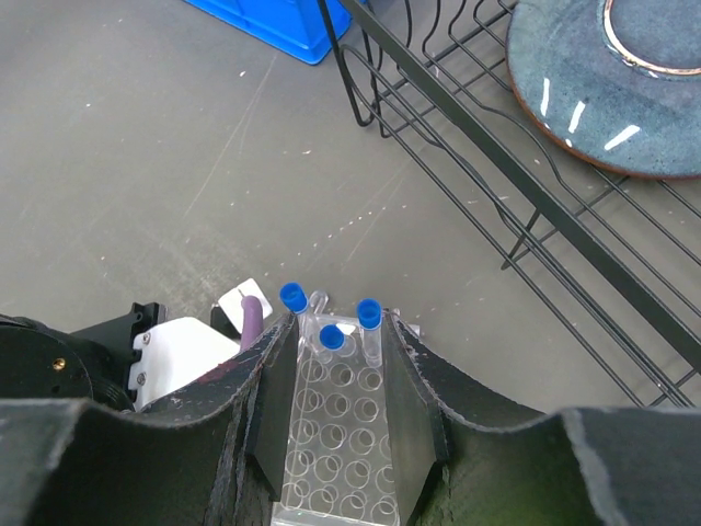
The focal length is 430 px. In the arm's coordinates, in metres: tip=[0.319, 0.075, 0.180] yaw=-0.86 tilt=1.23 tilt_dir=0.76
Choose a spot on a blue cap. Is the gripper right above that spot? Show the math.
Blue cap: pixel (368, 307)
Spot straight below the gripper: (371, 374)
Gap right in the picture: about 0.004 m
Gap up in the picture: about 0.027 m
Picture right, in the arm's axes = (cos(yaw), sin(yaw)) = (cos(-0.86), sin(-0.86)) = (0.652, -0.758)
Picture up, in the arm's axes = (-sin(yaw), cos(yaw)) = (0.758, 0.652)
Move = gap right * picture right + gap up * picture up = 0.004 * (0.652, -0.758) + 0.027 * (0.758, 0.652) = (0.023, 0.015) m
Target = tip + move = (0.319, 0.075) + (0.023, 0.015) = (0.342, 0.090) m
Length of the move = sqrt(0.023^2 + 0.015^2) = 0.027 m
Lined up (within 0.02 m)? 0.027 >= 0.02, so no
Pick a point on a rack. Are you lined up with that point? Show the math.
Rack: pixel (624, 318)
Spot straight below the gripper: (371, 374)
Gap right in the picture: about 0.173 m
Gap up in the picture: about 0.034 m
Picture right, in the arm's axes = (cos(yaw), sin(yaw)) = (cos(-0.86), sin(-0.86)) = (0.652, -0.758)
Picture up, in the arm's axes = (-sin(yaw), cos(yaw)) = (0.758, 0.652)
Move = gap right * picture right + gap up * picture up = 0.173 * (0.652, -0.758) + 0.034 * (0.758, 0.652) = (0.139, -0.109) m
Target = tip + move = (0.319, 0.075) + (0.139, -0.109) = (0.458, -0.034) m
Length of the move = sqrt(0.139^2 + (-0.109)^2) = 0.177 m
Lined up (within 0.02 m)? 0.177 >= 0.02, so no
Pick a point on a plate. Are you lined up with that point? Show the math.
Plate: pixel (605, 71)
Spot straight below the gripper: (371, 374)
Gap right in the picture: about 0.166 m
Gap up in the picture: about 0.191 m
Picture right, in the arm's axes = (cos(yaw), sin(yaw)) = (cos(-0.86), sin(-0.86)) = (0.652, -0.758)
Picture up, in the arm's axes = (-sin(yaw), cos(yaw)) = (0.758, 0.652)
Move = gap right * picture right + gap up * picture up = 0.166 * (0.652, -0.758) + 0.191 * (0.758, 0.652) = (0.253, -0.001) m
Target = tip + move = (0.319, 0.075) + (0.253, -0.001) = (0.572, 0.074) m
Length of the move = sqrt(0.253^2 + (-0.001)^2) = 0.253 m
Lined up (within 0.02 m)? 0.253 >= 0.02, so no
